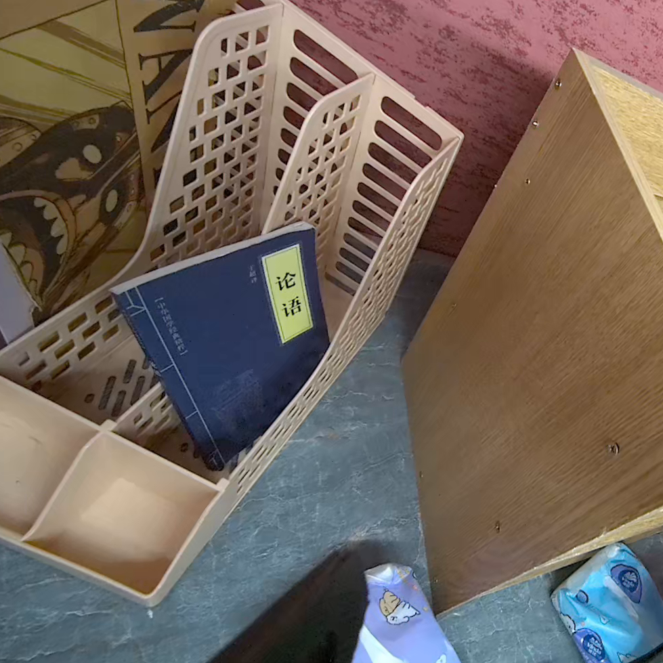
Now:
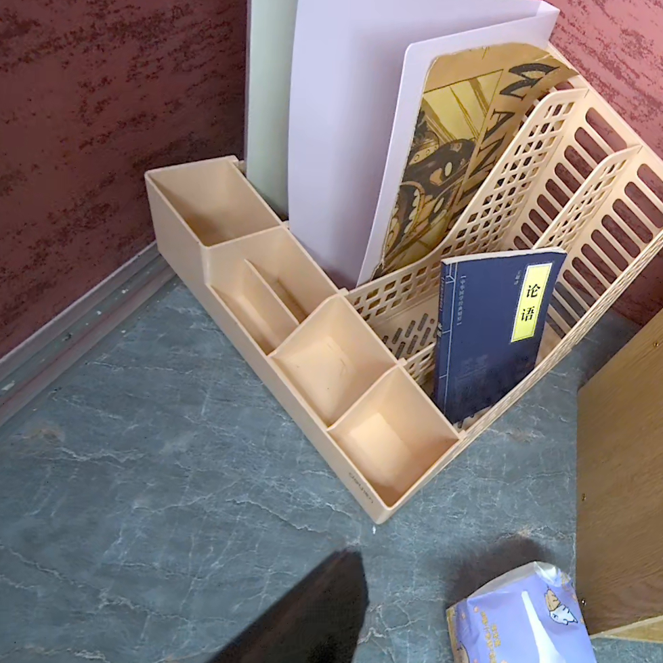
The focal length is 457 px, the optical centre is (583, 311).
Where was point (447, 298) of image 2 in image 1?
[146, 331]
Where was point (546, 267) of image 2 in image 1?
[291, 250]
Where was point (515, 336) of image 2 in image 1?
[286, 335]
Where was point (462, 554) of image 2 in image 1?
[281, 591]
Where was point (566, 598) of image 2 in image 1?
[406, 592]
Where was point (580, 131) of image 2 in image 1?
[295, 62]
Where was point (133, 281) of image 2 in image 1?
out of view
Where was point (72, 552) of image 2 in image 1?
out of view
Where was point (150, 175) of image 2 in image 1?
out of view
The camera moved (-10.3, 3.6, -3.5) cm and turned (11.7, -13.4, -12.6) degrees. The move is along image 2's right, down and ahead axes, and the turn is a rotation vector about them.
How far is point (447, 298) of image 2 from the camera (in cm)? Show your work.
Match in image 1: (146, 331)
Lens distortion: small
Corrected for the turn = (146, 331) rotated by (-11.7, 13.4, 12.6) degrees = (308, 343)
Parallax in x = 308 - 447 = -139 px
Pixels from centre = 308 - 583 = -275 px
Depth = (focal length * move right - pixels from centre * move ahead) / parallax = (457 * (-10.3) - (-275) * (-3.5)) / (-139) = (-4707.1 - 962.5) / (-139) = -5669.6 / (-139) = 40.8 cm
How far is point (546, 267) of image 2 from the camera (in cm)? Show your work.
Match in image 1: (291, 250)
Lens distortion: small
Corrected for the turn = (291, 250) rotated by (-11.7, 13.4, 12.6) degrees = (435, 301)
Parallax in x = 435 - 546 = -111 px
Pixels from centre = 435 - 583 = -148 px
Depth = (focal length * move right - pixels from centre * move ahead) / parallax = (457 * (-10.3) - (-148) * (-3.5)) / (-111) = (-4707.1 - 518) / (-111) = -5225.1 / (-111) = 47.1 cm
